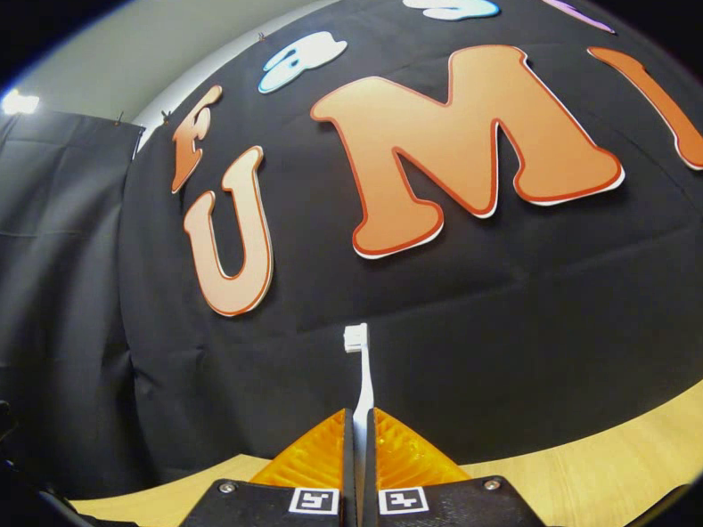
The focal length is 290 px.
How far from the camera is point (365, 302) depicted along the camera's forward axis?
37.7 cm

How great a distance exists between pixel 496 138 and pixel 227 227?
479mm

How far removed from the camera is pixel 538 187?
27.0 centimetres

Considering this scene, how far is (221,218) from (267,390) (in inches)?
15.20

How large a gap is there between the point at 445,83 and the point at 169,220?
0.695 metres

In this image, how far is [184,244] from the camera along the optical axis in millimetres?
590

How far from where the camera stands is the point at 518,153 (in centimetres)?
27.8

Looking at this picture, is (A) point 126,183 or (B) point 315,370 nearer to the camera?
(B) point 315,370

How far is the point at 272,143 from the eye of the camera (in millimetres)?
458

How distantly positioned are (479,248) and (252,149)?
1.450ft

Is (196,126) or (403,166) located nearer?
(403,166)

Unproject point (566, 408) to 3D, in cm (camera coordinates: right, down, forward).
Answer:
(28.7, 20.8, 24.6)

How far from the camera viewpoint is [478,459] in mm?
294

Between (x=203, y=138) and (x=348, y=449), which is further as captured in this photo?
(x=203, y=138)

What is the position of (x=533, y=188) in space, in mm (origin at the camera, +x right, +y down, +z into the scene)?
(211, -106, 274)

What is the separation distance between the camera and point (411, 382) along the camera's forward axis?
34.7 centimetres

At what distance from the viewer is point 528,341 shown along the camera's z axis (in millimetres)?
281
